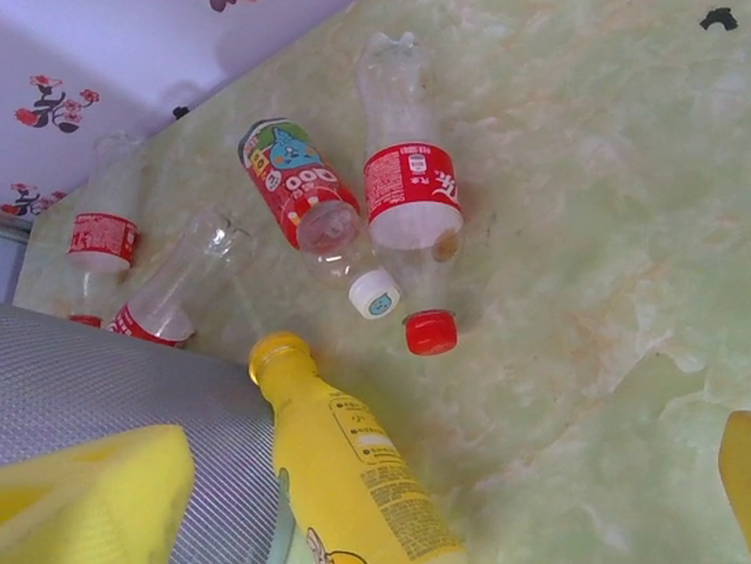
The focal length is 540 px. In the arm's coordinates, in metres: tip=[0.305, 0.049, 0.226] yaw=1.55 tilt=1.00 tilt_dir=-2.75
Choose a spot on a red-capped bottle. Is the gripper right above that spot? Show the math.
Red-capped bottle: pixel (409, 186)
Going straight down, the gripper lands at: (691, 469)
Offset right in the picture ≈ -0.120 m
Offset up in the picture ≈ 0.166 m
Picture right, in the arm's axes = (cos(yaw), sin(yaw)) = (cos(1.55), sin(1.55)) = (0.021, 1.000)
Picture up, in the arm's axes = (-sin(yaw), cos(yaw)) = (-1.000, 0.021)
Move = offset right × picture right + offset up × picture up = -0.120 × (0.021, 1.000) + 0.166 × (-1.000, 0.021) = (-0.169, -0.117) m
Target = tip + move = (0.305, 0.049) + (-0.169, -0.117) = (0.136, -0.068) m
Length of the move = √((-0.169)² + (-0.117)²) = 0.206 m
Lined up (within 0.02 m)? 0.206 ≥ 0.02, so no
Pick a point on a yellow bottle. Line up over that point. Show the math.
Yellow bottle: pixel (351, 468)
Going straight down, the gripper lands at: (691, 469)
Offset right in the picture ≈ -0.157 m
Offset up in the picture ≈ 0.005 m
Picture right, in the arm's axes = (cos(yaw), sin(yaw)) = (cos(1.55), sin(1.55)) = (0.021, 1.000)
Picture up, in the arm's axes = (-sin(yaw), cos(yaw)) = (-1.000, 0.021)
Move = offset right × picture right + offset up × picture up = -0.157 × (0.021, 1.000) + 0.005 × (-1.000, 0.021) = (-0.008, -0.157) m
Target = tip + move = (0.305, 0.049) + (-0.008, -0.157) = (0.297, -0.108) m
Length of the move = √((-0.008)² + (-0.157)²) = 0.157 m
Lined up before moving (within 0.02 m)? 0.157 ≥ 0.02, so no
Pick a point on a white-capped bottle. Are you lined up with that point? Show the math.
White-capped bottle: pixel (303, 200)
Going straight down, the gripper lands at: (691, 469)
Offset right in the picture ≈ -0.213 m
Offset up in the picture ≈ 0.184 m
Picture right, in the arm's axes = (cos(yaw), sin(yaw)) = (cos(1.55), sin(1.55)) = (0.021, 1.000)
Picture up, in the arm's axes = (-sin(yaw), cos(yaw)) = (-1.000, 0.021)
Move = offset right × picture right + offset up × picture up = -0.213 × (0.021, 1.000) + 0.184 × (-1.000, 0.021) = (-0.188, -0.209) m
Target = tip + move = (0.305, 0.049) + (-0.188, -0.209) = (0.117, -0.160) m
Length of the move = √((-0.188)² + (-0.209)²) = 0.281 m
Lined up (within 0.02 m)? 0.281 ≥ 0.02, so no
